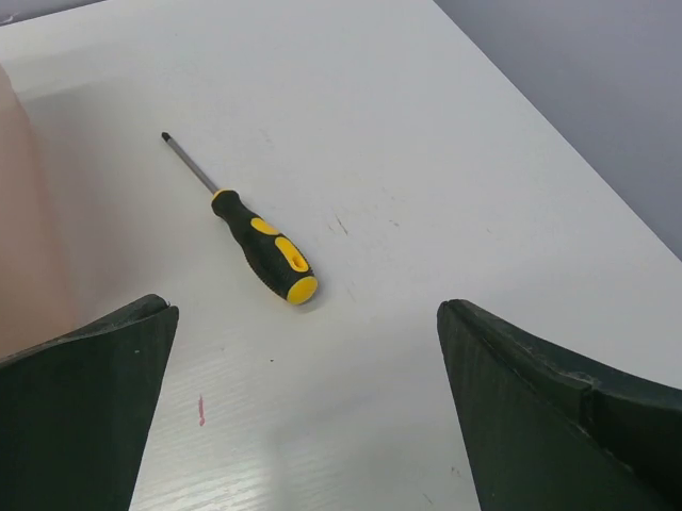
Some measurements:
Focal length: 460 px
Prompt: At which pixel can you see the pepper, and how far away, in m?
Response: can't see any pepper

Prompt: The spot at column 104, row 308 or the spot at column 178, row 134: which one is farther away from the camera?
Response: spot at column 178, row 134

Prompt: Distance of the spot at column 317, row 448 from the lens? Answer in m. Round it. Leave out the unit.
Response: 0.23

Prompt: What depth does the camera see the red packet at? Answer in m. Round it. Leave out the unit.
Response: not found

